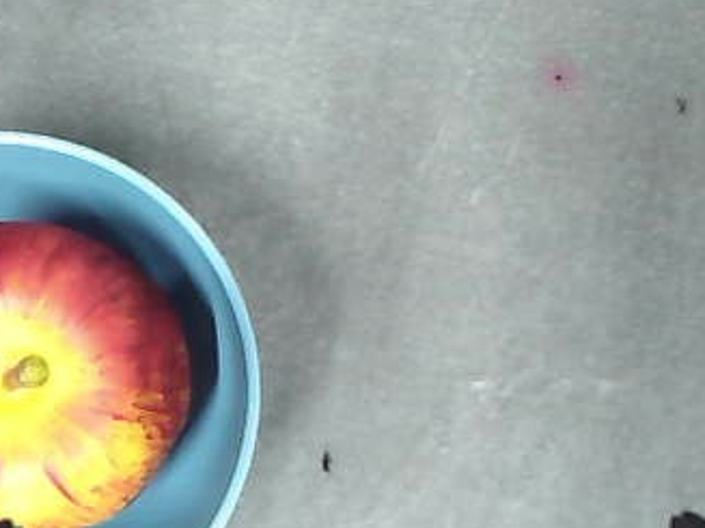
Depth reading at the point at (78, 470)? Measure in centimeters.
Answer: It's 20.4 centimetres away.
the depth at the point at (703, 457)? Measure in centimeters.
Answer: Maybe 27.8 centimetres.
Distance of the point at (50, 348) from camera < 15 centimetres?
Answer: no
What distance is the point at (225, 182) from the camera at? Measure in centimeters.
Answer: Roughly 28.4 centimetres from the viewpoint.
